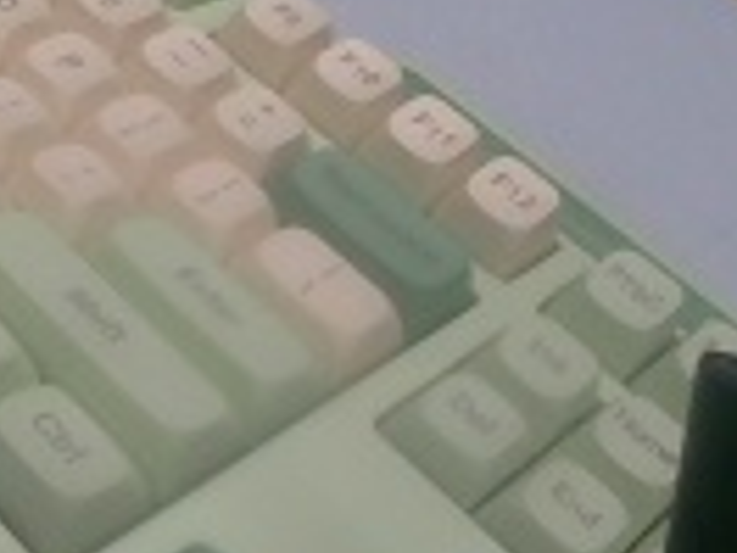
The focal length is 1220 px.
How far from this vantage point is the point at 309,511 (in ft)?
0.55

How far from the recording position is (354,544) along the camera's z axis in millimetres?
166

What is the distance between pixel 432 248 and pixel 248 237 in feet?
0.10

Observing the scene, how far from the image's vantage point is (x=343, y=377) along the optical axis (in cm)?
18.6

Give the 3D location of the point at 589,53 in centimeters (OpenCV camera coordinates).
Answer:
(6.2, -6.4, 38.0)

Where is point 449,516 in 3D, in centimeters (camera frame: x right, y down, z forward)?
(1.1, 3.4, 17.6)

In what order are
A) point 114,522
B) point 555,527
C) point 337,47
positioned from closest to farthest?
point 114,522 < point 555,527 < point 337,47

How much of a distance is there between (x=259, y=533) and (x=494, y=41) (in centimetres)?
22.9

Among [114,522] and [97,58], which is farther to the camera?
[97,58]

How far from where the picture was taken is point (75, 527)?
0.478 feet

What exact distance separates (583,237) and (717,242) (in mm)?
101

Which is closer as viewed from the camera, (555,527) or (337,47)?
(555,527)

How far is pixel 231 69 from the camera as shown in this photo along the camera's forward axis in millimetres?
223

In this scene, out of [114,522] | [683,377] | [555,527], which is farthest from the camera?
[683,377]

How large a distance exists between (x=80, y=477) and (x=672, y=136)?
0.816ft

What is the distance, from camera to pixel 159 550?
0.15m

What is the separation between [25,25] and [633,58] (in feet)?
0.73

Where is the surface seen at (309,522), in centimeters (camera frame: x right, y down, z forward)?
(-0.8, 3.4, 16.5)

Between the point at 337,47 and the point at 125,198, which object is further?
the point at 337,47

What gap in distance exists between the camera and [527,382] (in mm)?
191

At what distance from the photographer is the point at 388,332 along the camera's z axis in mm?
193

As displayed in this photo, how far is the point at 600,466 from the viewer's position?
0.615 feet

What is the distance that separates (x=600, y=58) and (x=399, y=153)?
0.17m
